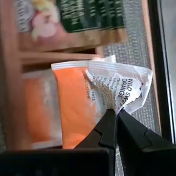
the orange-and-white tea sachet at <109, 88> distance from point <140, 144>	49 mm.
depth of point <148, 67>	271 mm.
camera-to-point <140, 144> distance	59 mm.
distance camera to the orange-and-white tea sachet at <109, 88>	103 mm.
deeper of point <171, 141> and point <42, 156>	Point <171, 141>.
